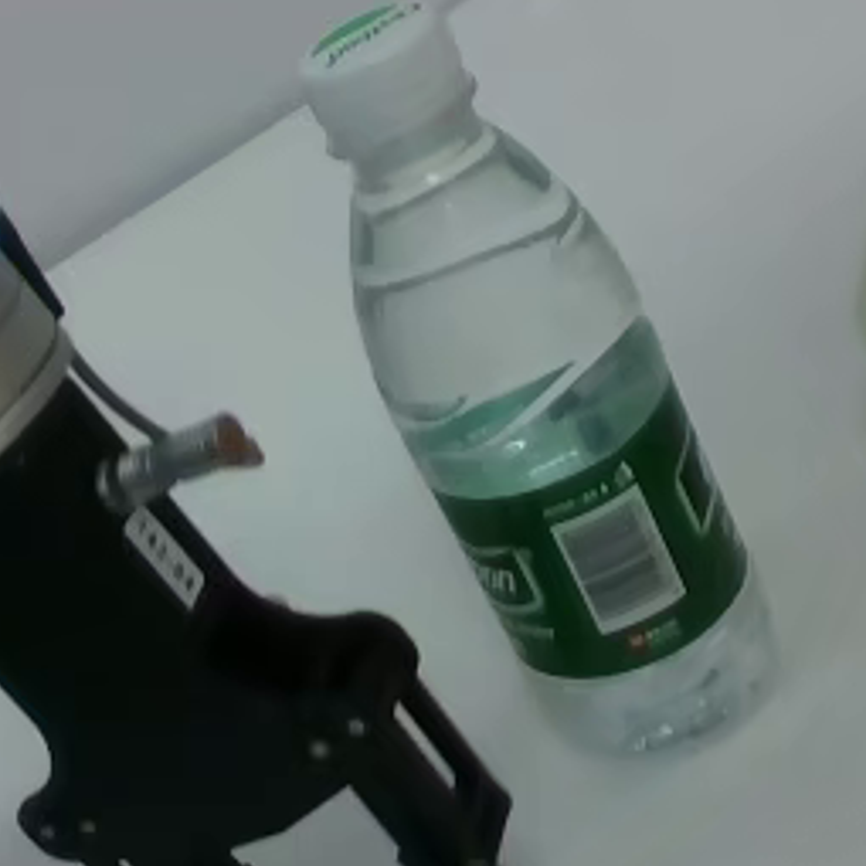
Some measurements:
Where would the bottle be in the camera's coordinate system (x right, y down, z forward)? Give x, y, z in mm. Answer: (37, -23, 428)
